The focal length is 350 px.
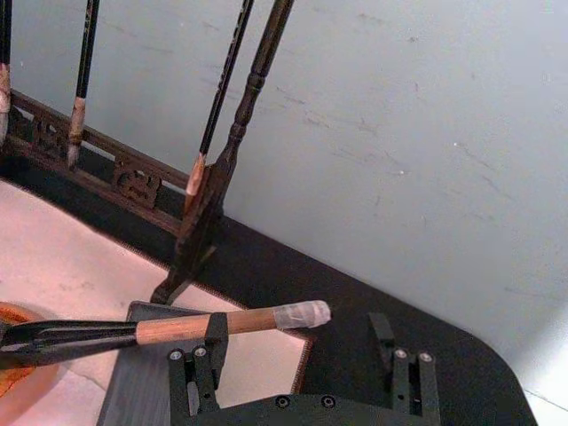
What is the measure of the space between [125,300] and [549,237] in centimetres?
45.0

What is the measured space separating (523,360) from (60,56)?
753 millimetres

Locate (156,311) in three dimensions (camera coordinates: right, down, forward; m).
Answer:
(-0.095, 0.074, 0.264)

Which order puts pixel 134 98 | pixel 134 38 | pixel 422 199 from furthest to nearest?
1. pixel 134 98
2. pixel 134 38
3. pixel 422 199

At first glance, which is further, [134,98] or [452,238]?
[134,98]

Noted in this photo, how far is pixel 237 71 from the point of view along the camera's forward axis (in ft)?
1.40

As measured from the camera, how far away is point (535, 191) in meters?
0.38

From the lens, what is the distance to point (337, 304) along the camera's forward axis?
40.4 cm

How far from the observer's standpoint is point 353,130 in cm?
41.2

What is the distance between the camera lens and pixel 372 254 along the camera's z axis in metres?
0.46

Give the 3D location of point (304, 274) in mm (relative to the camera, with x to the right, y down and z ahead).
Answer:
(28, 77, 437)

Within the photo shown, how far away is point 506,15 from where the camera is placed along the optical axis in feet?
1.09

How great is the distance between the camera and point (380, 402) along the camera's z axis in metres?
0.30

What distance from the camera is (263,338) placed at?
319mm

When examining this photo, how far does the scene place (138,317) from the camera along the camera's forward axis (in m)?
0.26

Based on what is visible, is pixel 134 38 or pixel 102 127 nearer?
pixel 134 38

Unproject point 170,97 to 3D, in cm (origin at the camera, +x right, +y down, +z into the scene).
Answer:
(-14.8, -15.4, 46.2)

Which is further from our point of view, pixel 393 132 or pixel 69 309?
pixel 393 132

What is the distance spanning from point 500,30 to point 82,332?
17.28 inches

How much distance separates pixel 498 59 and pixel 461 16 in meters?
0.06

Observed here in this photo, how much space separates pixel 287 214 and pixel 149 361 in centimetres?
27.1

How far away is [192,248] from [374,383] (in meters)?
0.21

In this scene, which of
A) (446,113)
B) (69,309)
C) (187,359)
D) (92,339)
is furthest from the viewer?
(446,113)
